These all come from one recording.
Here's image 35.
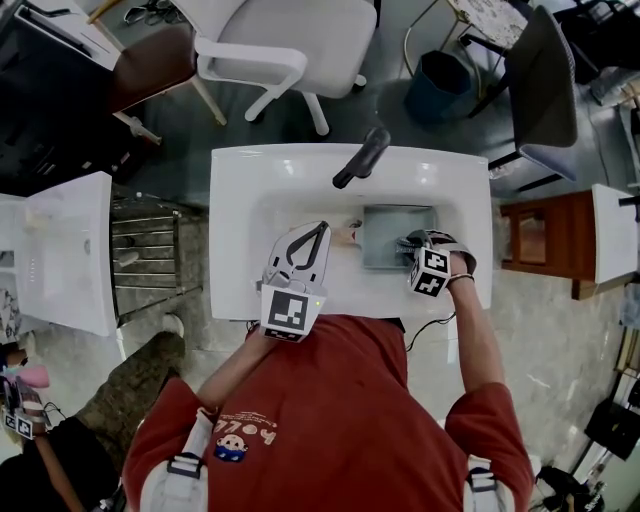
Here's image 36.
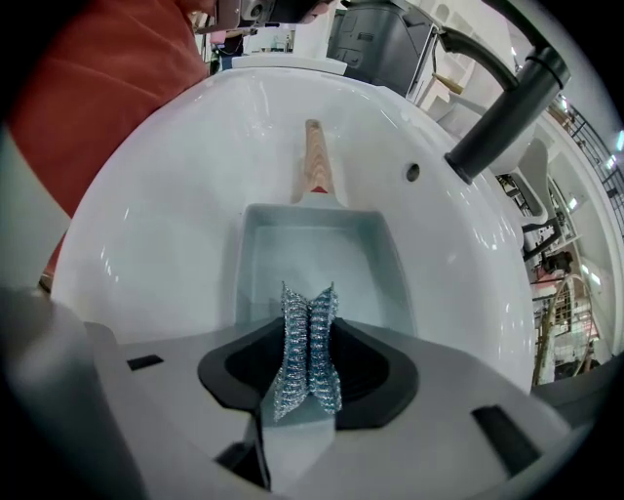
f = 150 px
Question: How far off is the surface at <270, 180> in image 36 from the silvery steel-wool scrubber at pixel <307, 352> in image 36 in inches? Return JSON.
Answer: {"answer_in": 8.2}

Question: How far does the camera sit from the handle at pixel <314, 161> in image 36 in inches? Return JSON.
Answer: {"answer_in": 6.3}

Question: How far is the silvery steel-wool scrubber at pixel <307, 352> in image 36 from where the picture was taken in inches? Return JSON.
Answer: {"answer_in": 3.1}

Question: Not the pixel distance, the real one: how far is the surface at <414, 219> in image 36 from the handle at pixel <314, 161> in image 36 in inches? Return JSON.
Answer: {"answer_in": 5.1}

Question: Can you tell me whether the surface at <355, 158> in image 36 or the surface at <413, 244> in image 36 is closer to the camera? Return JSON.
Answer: {"answer": "surface at <413, 244> in image 36"}

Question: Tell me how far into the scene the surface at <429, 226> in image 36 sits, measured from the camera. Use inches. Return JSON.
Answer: {"answer_in": 4.6}

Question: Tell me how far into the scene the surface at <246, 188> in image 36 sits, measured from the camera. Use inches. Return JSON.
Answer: {"answer_in": 7.0}

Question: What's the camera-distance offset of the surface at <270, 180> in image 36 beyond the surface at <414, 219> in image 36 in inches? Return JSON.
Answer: {"answer_in": 2.6}

